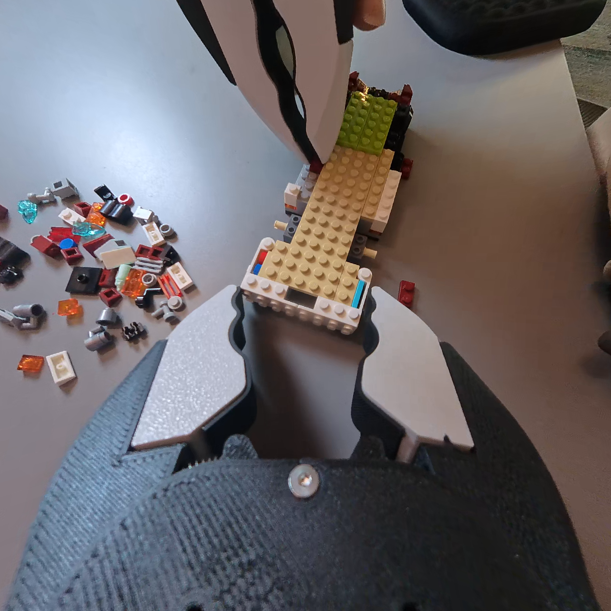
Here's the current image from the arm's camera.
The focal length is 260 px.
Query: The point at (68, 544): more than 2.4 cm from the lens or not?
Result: yes
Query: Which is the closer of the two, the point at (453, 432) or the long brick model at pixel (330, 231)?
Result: The point at (453, 432) is nearer the lens.
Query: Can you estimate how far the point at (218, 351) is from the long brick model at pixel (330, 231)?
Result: 9.5 cm or so.
